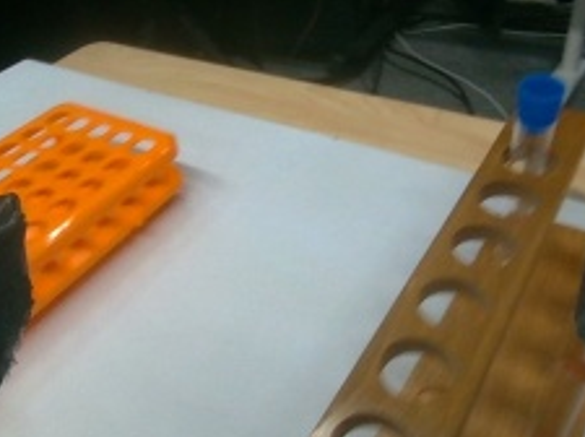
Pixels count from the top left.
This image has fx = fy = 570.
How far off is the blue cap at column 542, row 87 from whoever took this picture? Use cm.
around 21.3 cm
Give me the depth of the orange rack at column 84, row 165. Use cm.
around 36.2 cm
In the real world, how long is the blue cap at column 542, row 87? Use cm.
around 2.3 cm
